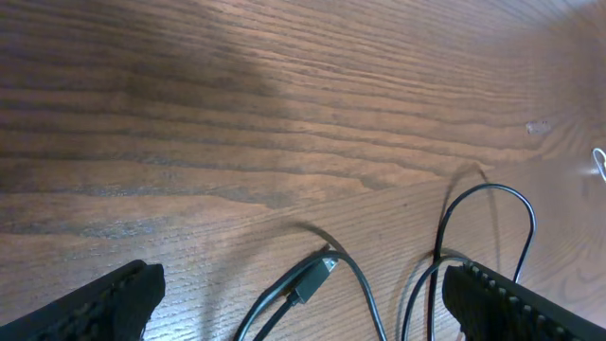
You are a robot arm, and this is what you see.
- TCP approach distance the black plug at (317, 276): 7.6 cm
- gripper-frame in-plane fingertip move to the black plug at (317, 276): 0.8 cm right, then 7.5 cm down
